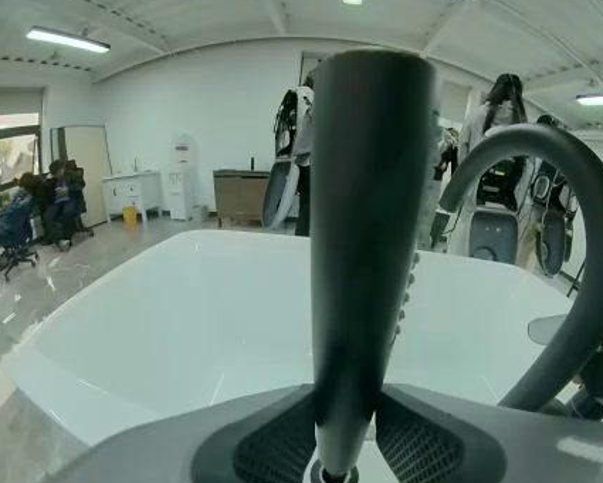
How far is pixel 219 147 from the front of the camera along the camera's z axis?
311.9 cm

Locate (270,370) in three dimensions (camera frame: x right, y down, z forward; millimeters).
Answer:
(-126, 446, 680)

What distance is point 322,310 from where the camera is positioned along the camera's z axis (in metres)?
0.076

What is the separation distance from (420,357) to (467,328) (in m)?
0.235

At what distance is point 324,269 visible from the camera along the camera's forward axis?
0.231 ft

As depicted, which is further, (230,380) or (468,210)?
(468,210)

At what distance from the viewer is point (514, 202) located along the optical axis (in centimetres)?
81.3

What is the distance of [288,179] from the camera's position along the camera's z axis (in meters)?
1.245

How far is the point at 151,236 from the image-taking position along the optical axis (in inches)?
101.16

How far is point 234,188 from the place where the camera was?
2754 mm

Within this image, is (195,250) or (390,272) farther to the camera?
(195,250)

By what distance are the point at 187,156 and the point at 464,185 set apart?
3.715 m

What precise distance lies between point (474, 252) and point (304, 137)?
1.109 m

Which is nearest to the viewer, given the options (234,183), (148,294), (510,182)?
(148,294)

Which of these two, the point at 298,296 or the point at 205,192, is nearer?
the point at 298,296

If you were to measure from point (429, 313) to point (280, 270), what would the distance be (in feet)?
1.976

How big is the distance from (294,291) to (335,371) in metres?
0.698

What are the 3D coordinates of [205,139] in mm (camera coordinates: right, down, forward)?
(-1446, -1519, 3111)

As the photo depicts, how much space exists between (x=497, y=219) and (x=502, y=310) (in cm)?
50.5

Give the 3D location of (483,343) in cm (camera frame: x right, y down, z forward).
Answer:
(73.8, 39.7, 61.7)

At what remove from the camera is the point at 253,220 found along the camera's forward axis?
2.900 meters

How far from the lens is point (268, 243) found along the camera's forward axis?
2.547 ft

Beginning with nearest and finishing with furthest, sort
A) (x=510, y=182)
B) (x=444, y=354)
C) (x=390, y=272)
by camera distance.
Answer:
(x=390, y=272)
(x=444, y=354)
(x=510, y=182)
